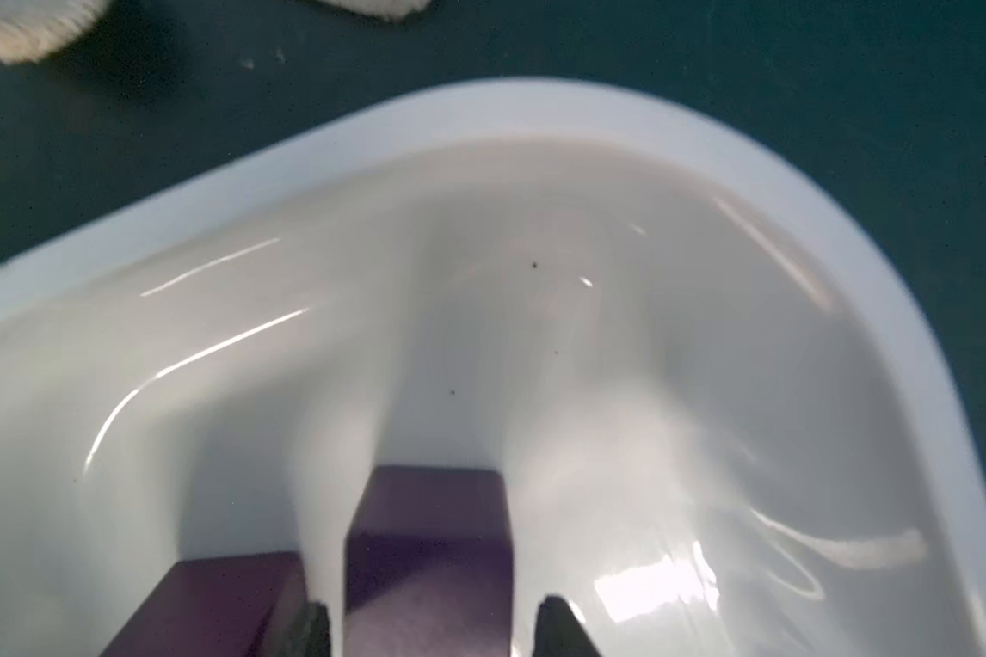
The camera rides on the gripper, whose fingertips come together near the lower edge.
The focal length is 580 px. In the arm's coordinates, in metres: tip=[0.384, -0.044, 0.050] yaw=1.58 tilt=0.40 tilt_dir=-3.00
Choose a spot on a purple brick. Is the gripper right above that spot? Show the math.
Purple brick: pixel (429, 629)
Where the gripper would land: (424, 628)
Error right in the image ≈ 0.001 m
Error up in the image ≈ 0.000 m
Image right, in the arm's axes = (cos(yaw), sin(yaw)) = (cos(1.58), sin(1.58)) = (-0.009, 1.000)
Image up, in the arm's axes = (-sin(yaw), cos(yaw)) = (-1.000, -0.009)
Move = error right × image right + error up × image up = 0.001 × (-0.009, 1.000) + 0.000 × (-1.000, -0.009) = (0.000, 0.001) m
Target = tip + move = (0.384, -0.044) + (0.000, 0.001) = (0.384, -0.043) m
Length of the move = √(0.000² + 0.001²) = 0.001 m
Lined up (within 0.02 m)? 0.001 < 0.02, so yes
